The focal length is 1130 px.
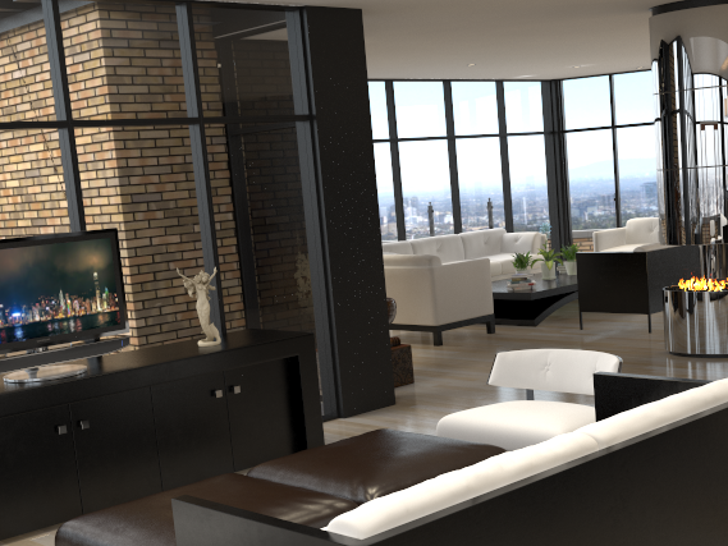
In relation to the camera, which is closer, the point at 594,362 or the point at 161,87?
the point at 594,362

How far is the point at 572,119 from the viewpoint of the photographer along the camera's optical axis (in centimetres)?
1544

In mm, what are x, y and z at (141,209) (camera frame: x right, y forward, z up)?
(-1301, 6768, 369)

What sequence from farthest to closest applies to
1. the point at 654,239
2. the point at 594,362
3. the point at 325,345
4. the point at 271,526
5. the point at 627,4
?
the point at 654,239
the point at 627,4
the point at 325,345
the point at 594,362
the point at 271,526

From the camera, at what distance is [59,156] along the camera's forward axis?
643cm

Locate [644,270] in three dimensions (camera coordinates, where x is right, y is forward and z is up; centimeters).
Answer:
(255, 1017, 2)

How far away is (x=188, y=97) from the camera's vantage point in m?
6.98

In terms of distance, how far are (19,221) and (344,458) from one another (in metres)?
2.66

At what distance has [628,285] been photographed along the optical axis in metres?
10.3

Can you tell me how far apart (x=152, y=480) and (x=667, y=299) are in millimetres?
4683

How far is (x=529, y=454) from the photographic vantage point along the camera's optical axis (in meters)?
3.14

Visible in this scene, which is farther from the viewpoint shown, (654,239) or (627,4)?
(654,239)

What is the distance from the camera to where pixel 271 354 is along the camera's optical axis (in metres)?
6.41

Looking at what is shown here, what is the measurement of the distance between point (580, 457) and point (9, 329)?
345cm

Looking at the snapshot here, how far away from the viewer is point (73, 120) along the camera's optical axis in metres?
6.43

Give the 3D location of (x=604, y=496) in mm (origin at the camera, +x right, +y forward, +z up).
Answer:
(704, 3239, -655)

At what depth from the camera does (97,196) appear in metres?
6.59

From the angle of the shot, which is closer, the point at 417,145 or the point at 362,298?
the point at 362,298

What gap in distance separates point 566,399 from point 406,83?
270 inches

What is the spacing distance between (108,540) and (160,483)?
2129mm

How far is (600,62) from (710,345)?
552cm

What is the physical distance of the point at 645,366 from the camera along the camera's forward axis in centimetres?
859

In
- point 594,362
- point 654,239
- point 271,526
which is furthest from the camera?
point 654,239
